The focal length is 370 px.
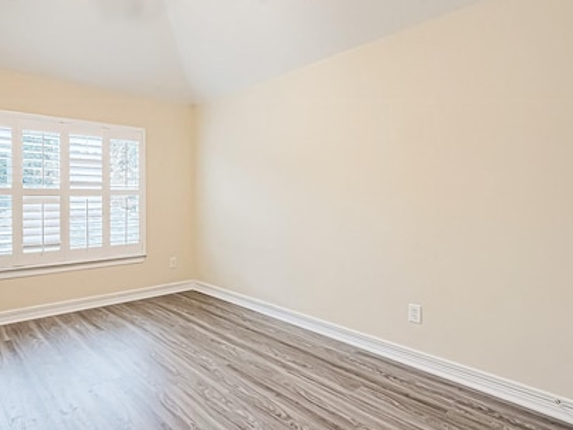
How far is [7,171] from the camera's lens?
3094mm

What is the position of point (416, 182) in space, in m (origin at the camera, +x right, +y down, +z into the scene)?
(0.90, -0.24, 2.88)

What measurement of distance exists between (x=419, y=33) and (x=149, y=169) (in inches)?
121

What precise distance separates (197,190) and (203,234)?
0.57 m

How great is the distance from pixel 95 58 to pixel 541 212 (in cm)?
379

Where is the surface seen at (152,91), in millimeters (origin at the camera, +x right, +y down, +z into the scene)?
(-1591, -1455, 4119)

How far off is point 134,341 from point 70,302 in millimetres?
1170

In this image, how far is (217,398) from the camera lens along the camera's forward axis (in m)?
2.25

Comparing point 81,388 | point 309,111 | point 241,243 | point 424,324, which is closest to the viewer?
point 81,388

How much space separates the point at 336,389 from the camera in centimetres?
248

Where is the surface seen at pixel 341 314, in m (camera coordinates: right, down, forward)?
(0.42, 0.83, 3.31)

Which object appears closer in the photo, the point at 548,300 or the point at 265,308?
the point at 548,300

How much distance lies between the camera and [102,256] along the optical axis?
12.7ft

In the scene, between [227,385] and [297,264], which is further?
[297,264]

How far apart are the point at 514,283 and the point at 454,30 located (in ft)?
5.44

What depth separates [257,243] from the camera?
3991 mm

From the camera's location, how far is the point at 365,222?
314 cm

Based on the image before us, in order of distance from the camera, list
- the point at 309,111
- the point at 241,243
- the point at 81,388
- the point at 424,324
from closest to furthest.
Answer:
the point at 81,388, the point at 424,324, the point at 309,111, the point at 241,243

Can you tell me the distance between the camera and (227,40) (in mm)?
3425

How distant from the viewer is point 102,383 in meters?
2.28

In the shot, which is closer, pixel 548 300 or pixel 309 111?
pixel 548 300

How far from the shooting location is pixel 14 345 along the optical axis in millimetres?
2714

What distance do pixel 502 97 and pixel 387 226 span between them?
1103 millimetres
